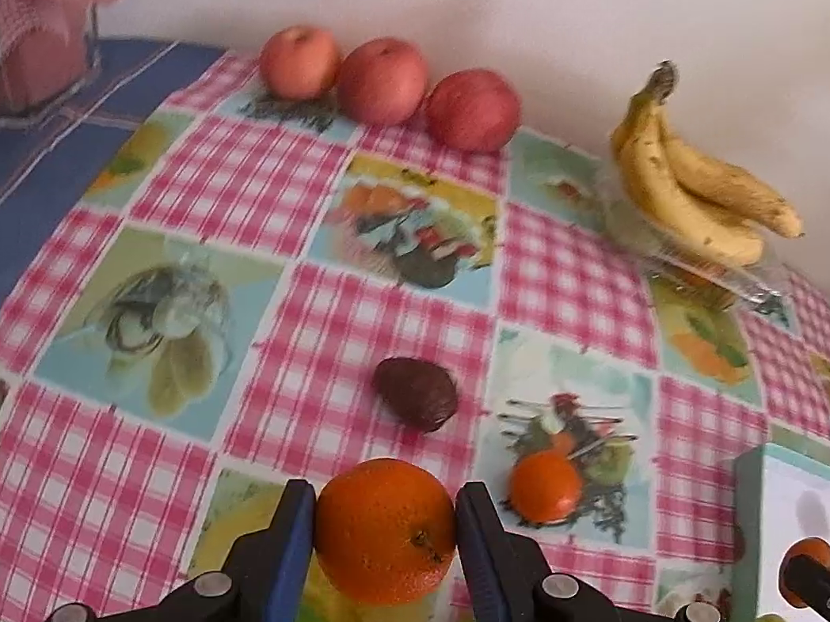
1. Suppose a lens blur is added that grows stronger with distance from the camera. Which of the dark avocado or the orange @ (x=386, y=530) would be less blurred?
The orange
2. If y increases upward from the bottom of the image, is the y of the dark avocado minus the y of the orange @ (x=386, y=530) negative or positive?
Positive
3. If a sensor reports each object's distance from the lens in meters, which reading would be higher, the orange @ (x=386, y=530) or the dark avocado?
The dark avocado
